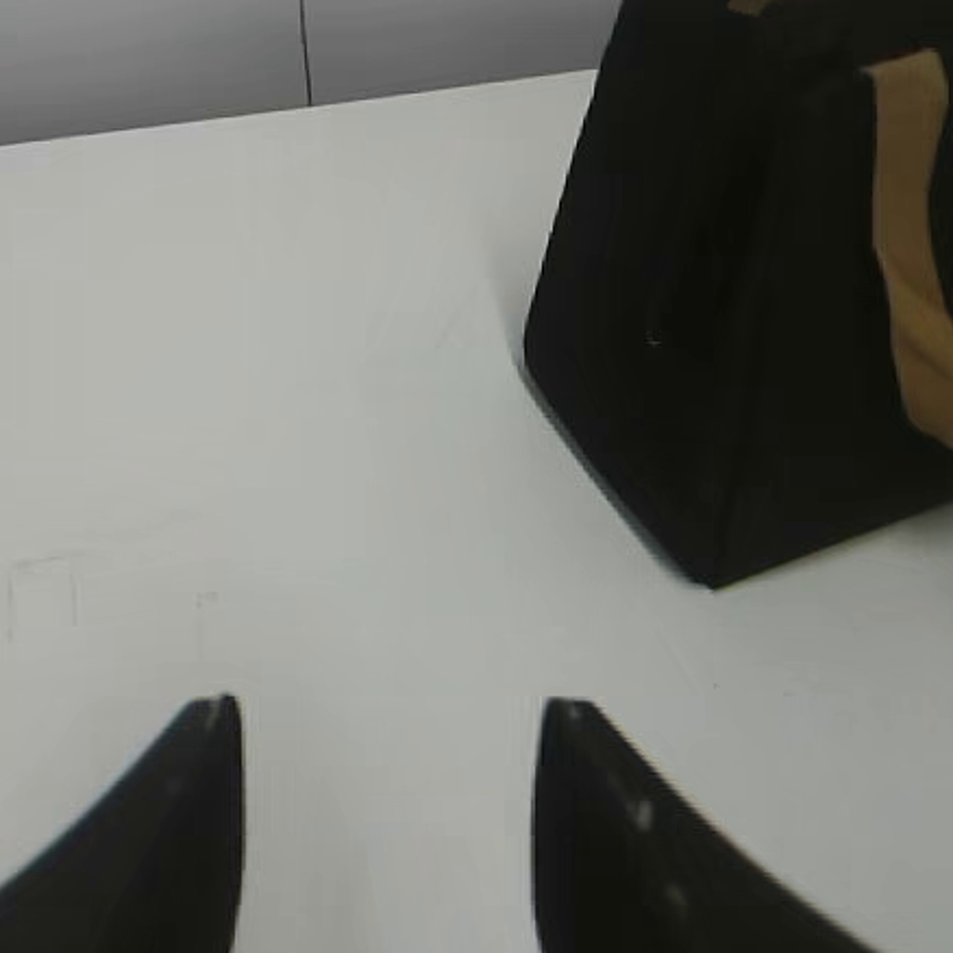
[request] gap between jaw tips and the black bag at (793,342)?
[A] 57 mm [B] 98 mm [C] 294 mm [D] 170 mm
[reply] [C]
